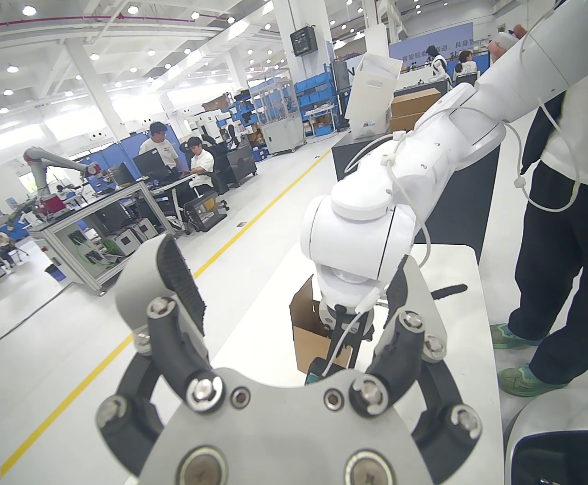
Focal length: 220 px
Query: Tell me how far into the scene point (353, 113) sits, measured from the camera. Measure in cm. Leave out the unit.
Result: 112.6
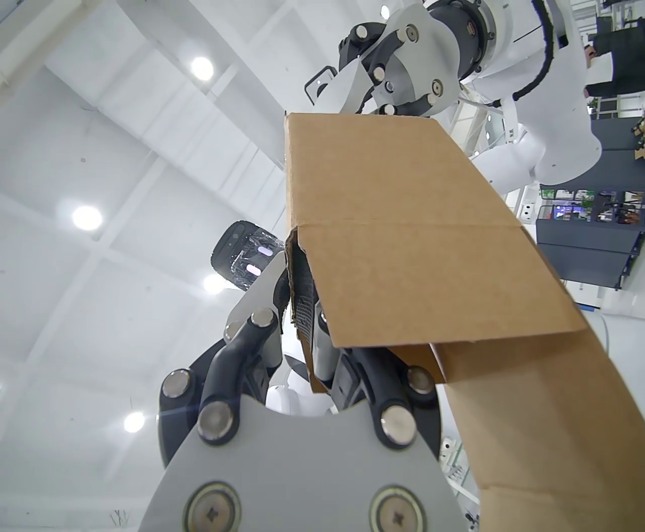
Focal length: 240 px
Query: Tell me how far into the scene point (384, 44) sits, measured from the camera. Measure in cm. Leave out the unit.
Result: 14.1
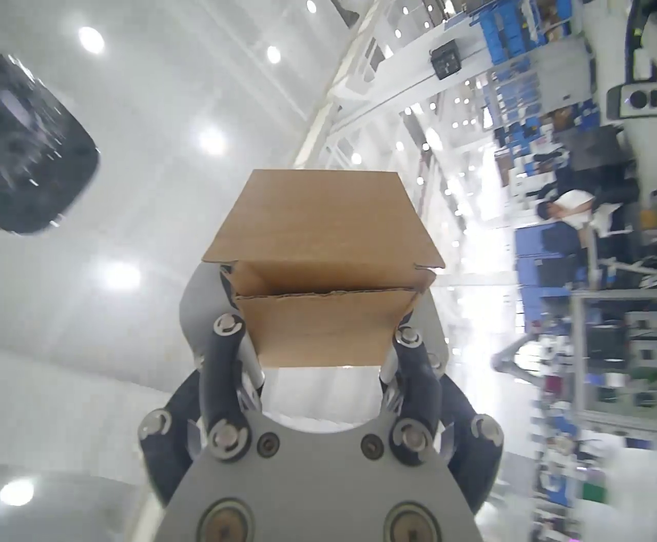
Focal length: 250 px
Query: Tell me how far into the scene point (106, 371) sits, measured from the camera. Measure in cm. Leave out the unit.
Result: 419.2
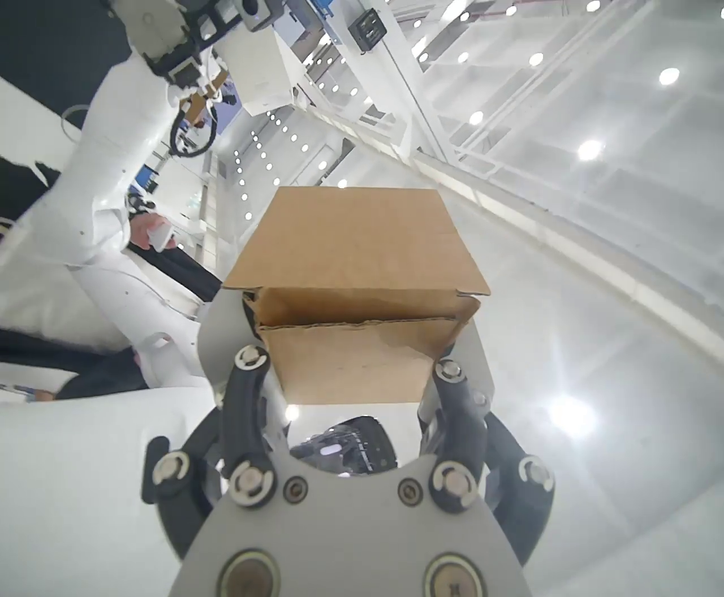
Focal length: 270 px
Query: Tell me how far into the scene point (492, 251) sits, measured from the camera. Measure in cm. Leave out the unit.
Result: 570.1
